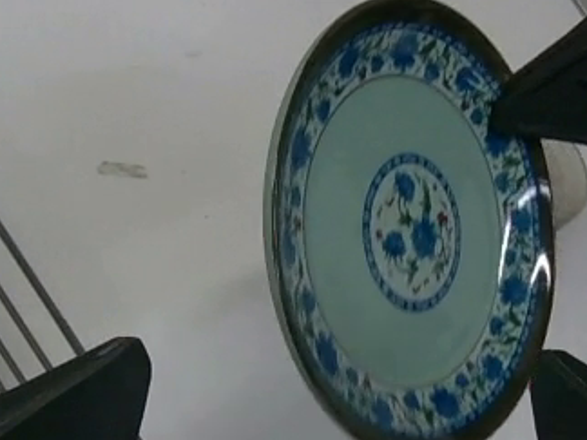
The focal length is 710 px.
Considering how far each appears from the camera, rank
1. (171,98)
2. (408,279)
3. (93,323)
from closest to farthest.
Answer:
(408,279) < (93,323) < (171,98)

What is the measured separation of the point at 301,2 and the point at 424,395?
449 mm

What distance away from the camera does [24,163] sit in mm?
456

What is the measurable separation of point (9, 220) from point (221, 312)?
0.447 feet

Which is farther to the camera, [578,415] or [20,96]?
[20,96]

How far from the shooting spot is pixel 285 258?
198mm

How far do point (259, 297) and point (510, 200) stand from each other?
0.24m

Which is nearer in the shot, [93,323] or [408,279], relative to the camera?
[408,279]

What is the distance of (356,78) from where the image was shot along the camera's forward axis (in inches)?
8.85

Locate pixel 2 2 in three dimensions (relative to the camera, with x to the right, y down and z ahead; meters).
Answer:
(-0.191, -0.142, 0.501)

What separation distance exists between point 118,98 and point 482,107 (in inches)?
12.01

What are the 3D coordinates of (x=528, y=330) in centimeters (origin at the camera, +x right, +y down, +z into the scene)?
(8.7, 4.1, 25.4)

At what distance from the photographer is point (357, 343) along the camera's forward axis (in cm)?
21.8

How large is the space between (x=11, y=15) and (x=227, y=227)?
19.9 cm

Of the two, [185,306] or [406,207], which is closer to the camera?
[406,207]

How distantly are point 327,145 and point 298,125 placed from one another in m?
0.01

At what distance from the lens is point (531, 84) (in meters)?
0.26

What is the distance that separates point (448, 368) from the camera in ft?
0.79

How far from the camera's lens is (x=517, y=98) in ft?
0.86

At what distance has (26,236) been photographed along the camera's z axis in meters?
0.44

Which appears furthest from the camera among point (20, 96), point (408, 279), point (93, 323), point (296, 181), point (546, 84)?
point (20, 96)

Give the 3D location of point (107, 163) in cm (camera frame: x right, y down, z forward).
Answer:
(-11.9, -3.5, 47.8)

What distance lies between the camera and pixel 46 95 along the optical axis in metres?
0.48
